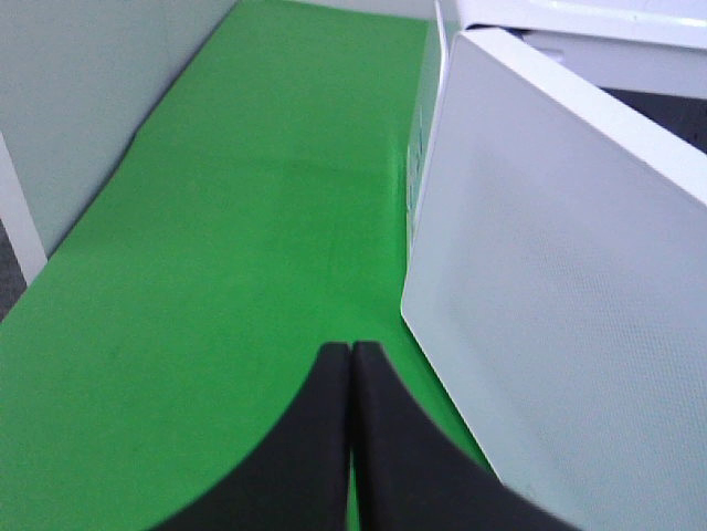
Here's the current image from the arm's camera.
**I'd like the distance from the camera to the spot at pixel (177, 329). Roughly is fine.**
460 mm

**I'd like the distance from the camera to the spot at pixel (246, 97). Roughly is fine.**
769 mm

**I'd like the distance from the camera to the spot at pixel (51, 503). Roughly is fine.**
348 mm

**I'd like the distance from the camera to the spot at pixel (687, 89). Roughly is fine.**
352 mm

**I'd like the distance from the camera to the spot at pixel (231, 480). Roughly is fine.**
70 mm

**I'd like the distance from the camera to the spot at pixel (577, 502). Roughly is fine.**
295 mm

